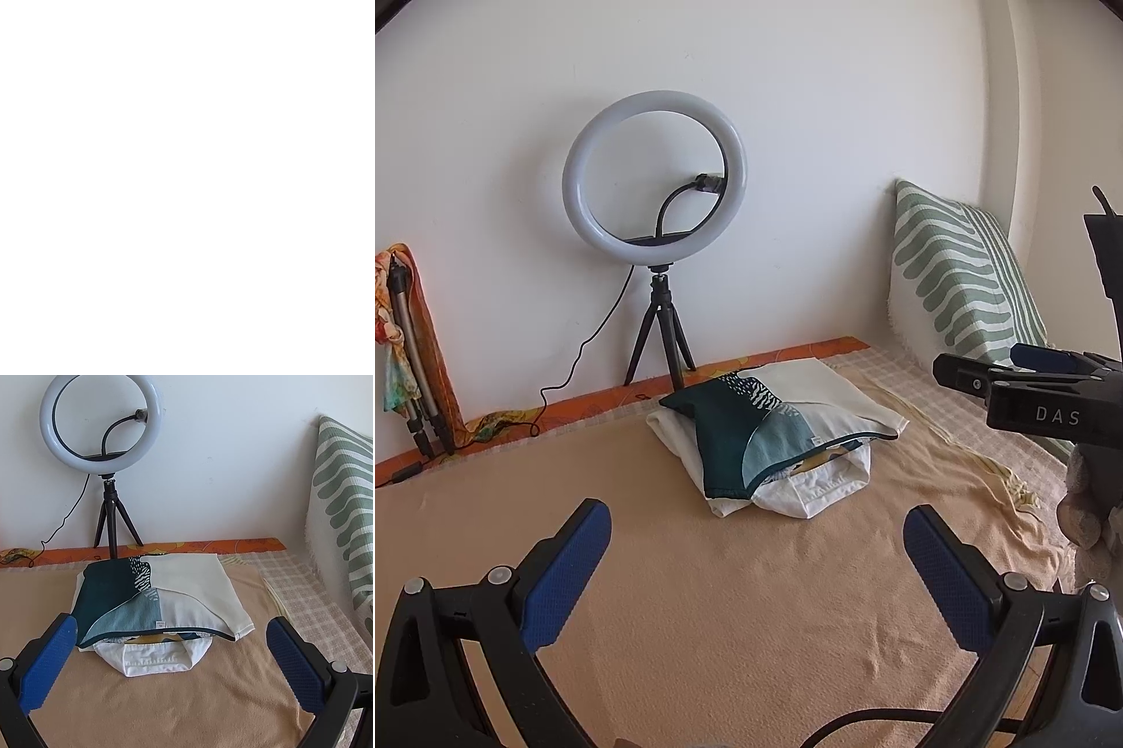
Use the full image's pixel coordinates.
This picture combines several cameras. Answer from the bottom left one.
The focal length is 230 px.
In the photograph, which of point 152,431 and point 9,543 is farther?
point 9,543

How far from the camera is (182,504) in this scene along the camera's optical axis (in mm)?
573

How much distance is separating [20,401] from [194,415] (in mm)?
420

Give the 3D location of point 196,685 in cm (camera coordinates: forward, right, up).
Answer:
(29.4, 1.6, -17.6)

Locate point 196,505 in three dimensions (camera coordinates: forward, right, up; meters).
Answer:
(0.580, 0.025, 0.145)

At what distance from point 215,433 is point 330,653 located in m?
0.52

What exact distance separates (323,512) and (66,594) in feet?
2.13

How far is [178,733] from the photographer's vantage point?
233 millimetres

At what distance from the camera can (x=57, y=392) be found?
0.952ft

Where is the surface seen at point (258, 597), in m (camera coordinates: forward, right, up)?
(0.450, 0.146, -0.073)

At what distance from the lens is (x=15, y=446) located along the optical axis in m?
0.39

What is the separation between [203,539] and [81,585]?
1.206ft

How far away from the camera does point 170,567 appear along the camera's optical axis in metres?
0.42

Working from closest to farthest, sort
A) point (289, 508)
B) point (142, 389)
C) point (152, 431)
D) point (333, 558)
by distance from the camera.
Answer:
point (142, 389), point (152, 431), point (333, 558), point (289, 508)

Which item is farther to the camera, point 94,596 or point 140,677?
point 94,596

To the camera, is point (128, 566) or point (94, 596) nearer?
point (94, 596)

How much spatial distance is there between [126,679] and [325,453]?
2.181 ft

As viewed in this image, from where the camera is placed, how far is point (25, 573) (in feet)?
1.53

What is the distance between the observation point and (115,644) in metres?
0.31

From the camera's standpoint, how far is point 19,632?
1.072 ft

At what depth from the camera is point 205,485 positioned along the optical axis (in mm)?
554

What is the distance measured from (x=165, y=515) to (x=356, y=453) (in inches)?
22.01

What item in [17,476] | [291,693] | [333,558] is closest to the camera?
[291,693]
